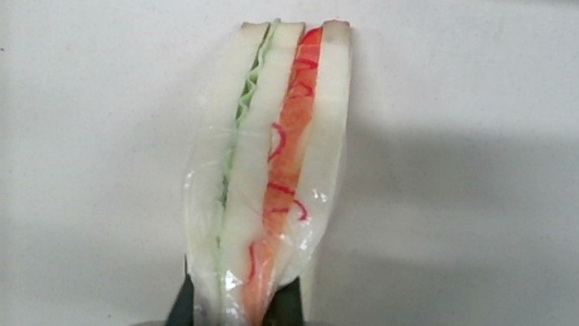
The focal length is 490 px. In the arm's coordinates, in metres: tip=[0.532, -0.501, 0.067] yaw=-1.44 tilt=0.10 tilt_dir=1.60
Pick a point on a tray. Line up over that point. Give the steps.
Tray: at (62, 86)
Spot straight below the gripper: (243, 299)
Error right in the picture ≈ -0.093 m
Error up in the picture ≈ 0.069 m
Picture right, in the arm's axes = (cos(yaw), sin(yaw)) = (cos(-1.44), sin(-1.44)) = (0.130, -0.991)
Picture up, in the arm's axes = (-sin(yaw), cos(yaw)) = (0.991, 0.130)
Move = error right × picture right + error up × picture up = -0.093 × (0.130, -0.991) + 0.069 × (0.991, 0.130) = (0.056, 0.101) m
Target = tip + move = (0.532, -0.501) + (0.056, 0.101) = (0.588, -0.400) m
Distance to move = √(0.056² + 0.101²) = 0.115 m
Lined up before the move (within 0.02 m)? 0.115 ≥ 0.02, so no
